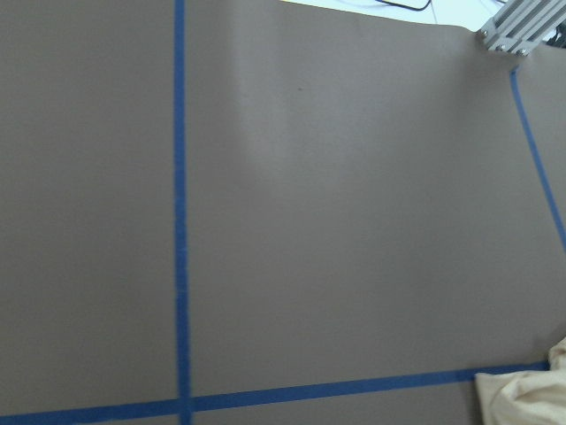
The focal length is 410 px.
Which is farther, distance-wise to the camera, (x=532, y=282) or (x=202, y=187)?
(x=532, y=282)

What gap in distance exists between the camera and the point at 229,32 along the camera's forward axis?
42.3 cm

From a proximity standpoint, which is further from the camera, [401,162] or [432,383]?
[401,162]

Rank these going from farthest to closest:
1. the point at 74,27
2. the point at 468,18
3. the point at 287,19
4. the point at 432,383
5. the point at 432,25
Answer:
the point at 468,18
the point at 432,25
the point at 287,19
the point at 74,27
the point at 432,383

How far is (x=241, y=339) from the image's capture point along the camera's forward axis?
32.1cm

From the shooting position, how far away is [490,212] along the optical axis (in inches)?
16.70

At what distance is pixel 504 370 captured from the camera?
0.365 m

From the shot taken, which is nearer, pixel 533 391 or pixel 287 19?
pixel 533 391

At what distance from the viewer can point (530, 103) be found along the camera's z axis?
19.76 inches

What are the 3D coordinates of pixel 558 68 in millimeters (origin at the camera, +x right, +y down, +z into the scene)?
(364, -193, 541)

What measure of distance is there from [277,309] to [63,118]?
24.1cm

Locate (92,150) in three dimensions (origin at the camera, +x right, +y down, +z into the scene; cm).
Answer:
(-16.0, -5.4, 34.4)

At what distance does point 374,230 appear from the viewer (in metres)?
0.385

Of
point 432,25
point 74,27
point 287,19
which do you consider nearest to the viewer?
point 74,27

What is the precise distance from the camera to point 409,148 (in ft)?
1.410

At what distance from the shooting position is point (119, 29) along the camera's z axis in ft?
1.282

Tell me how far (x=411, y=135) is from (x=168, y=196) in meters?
0.259

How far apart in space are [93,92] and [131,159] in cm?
7.3

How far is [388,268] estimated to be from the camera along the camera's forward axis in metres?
0.374

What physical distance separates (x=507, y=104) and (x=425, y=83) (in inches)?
4.27

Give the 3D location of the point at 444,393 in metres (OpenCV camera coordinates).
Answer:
(0.135, 0.150, 0.344)

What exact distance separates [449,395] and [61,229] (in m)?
0.342

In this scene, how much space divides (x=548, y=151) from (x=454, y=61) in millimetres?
153
